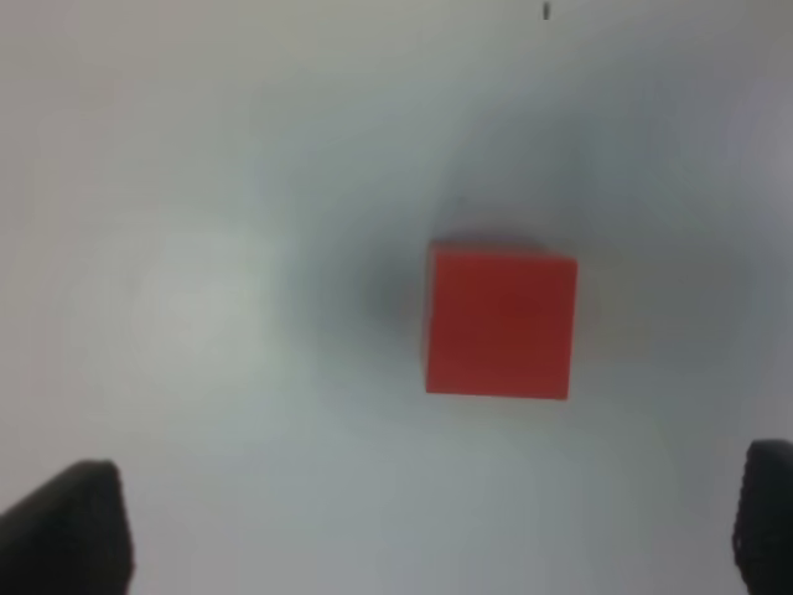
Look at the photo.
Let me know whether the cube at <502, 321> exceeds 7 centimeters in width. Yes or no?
No.

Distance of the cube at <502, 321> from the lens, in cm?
20.0

